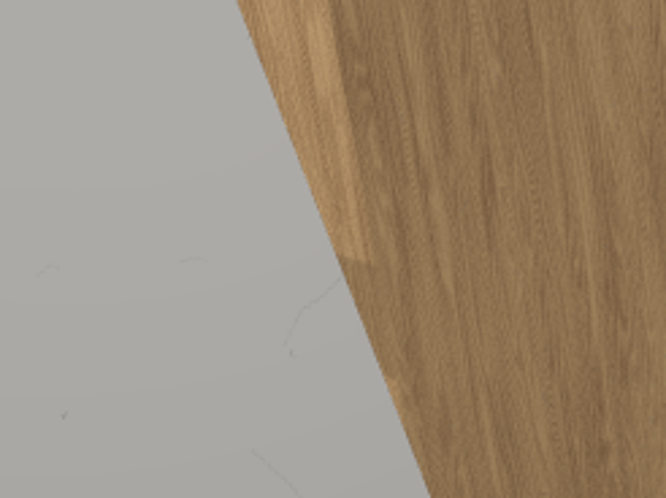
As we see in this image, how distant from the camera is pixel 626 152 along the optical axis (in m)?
1.16

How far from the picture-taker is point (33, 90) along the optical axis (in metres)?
0.22

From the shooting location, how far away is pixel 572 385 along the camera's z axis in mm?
1232

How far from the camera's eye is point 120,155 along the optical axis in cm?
22.3

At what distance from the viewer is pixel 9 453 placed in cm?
24.2

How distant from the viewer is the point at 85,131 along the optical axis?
222 millimetres

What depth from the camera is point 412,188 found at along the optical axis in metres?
1.18

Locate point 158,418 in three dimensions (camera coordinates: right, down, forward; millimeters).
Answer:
(-36, 35, 238)

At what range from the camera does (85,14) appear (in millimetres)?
215

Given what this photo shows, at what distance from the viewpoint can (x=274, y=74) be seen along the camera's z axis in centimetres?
115.0
